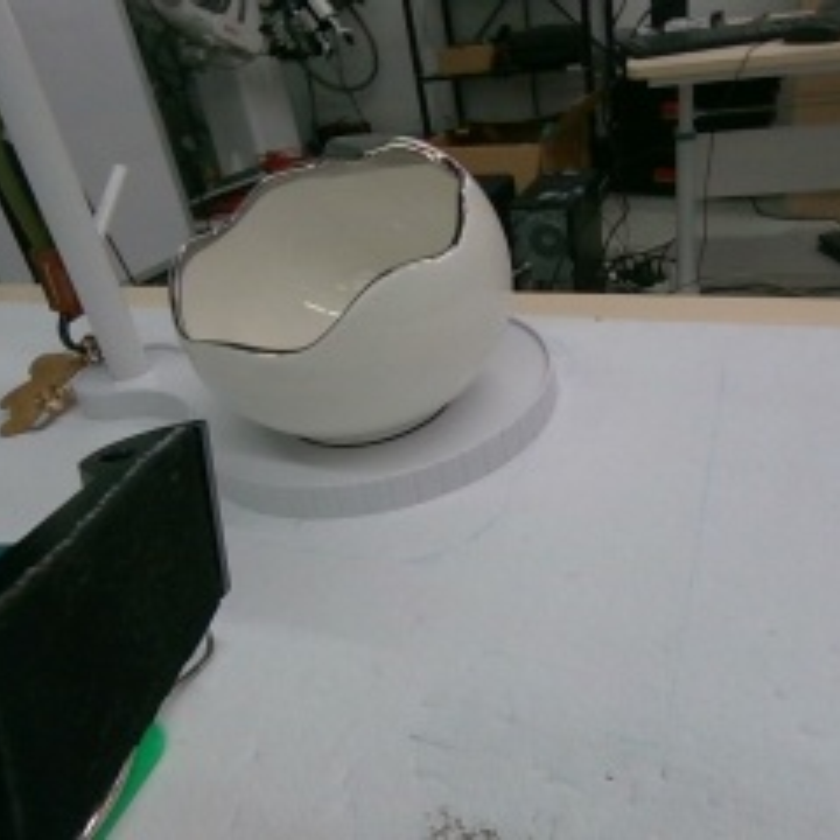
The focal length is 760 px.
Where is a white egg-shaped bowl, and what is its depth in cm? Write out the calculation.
Position in the image: (344, 376)
Edges: (188, 345), (508, 255)
Size in the image = sqrt((508 - 188)**2 + (345 - 255)**2) = 332 px
Real size ~ 12.3 cm
Depth = focal length * real size / size in the image = 760 * 12.3 / 332 = 28.2 cm
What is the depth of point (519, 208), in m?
1.76
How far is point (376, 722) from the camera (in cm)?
20.8
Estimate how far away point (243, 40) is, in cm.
254.6
